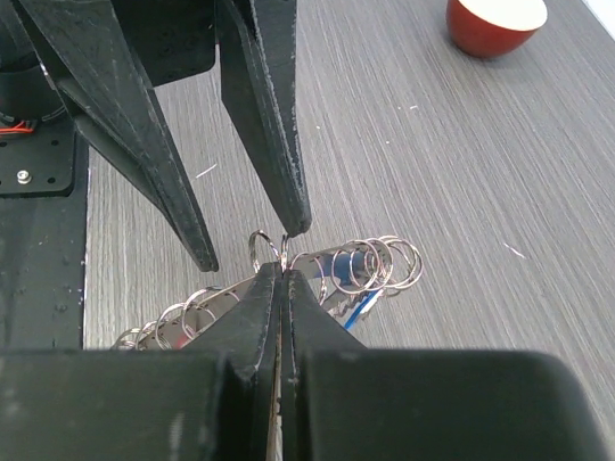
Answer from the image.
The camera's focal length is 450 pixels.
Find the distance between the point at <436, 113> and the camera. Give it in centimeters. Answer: 49.5 centimeters.
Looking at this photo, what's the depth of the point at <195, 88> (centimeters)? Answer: 44.2 centimeters.
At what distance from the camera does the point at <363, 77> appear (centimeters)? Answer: 50.1 centimeters.
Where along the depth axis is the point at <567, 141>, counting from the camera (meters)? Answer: 0.516 meters.
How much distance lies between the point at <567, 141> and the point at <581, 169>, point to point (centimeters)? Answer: 3.9 centimeters.
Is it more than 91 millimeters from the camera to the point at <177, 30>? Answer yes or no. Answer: Yes.
